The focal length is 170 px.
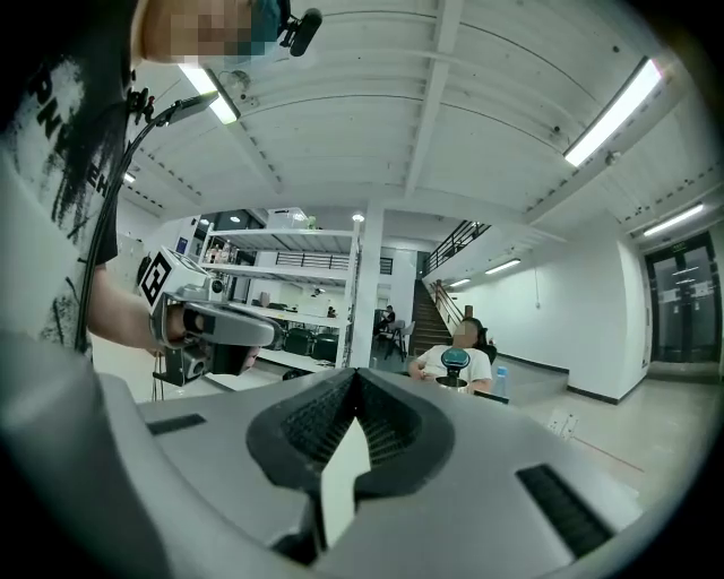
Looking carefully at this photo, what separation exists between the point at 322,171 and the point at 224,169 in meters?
1.57

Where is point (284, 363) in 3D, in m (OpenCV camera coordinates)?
(-0.691, 0.701, 1.401)

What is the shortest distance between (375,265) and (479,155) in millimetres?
1773

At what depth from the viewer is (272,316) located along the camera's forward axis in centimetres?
149.7

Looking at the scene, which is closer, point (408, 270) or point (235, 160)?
point (235, 160)

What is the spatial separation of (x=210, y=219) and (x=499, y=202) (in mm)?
7987

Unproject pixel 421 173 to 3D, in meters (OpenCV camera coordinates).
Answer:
(0.776, -1.446, 1.881)

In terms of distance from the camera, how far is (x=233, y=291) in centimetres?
630.2

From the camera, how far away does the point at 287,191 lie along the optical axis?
2338 mm

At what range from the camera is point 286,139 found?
1.52 meters

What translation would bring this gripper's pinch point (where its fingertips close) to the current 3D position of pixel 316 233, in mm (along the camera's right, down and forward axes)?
(-429, -575, 1502)

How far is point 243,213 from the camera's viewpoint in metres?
6.12

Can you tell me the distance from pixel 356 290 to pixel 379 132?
5.816ft

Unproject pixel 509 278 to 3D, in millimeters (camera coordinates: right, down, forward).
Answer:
(3925, -207, 3658)

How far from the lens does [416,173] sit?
5.507 ft

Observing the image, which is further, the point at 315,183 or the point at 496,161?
the point at 315,183

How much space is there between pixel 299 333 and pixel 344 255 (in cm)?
115.4

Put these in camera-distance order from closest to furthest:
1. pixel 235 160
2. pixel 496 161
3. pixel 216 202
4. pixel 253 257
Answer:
pixel 496 161, pixel 235 160, pixel 216 202, pixel 253 257

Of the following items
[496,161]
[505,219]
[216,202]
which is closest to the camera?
[496,161]

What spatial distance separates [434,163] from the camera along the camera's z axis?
65.92 inches

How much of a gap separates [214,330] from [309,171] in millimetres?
2585

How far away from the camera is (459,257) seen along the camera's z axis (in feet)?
14.56

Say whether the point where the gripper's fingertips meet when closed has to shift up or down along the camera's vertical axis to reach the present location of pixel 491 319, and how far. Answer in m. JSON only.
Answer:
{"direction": "down", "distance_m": 0.905}

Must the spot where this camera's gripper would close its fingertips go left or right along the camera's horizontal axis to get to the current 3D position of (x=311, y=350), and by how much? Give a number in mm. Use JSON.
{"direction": "left", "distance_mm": 501}

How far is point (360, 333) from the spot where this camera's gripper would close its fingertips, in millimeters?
1855

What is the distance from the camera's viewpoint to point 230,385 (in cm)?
142.0

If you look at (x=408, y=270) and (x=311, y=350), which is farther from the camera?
(x=408, y=270)
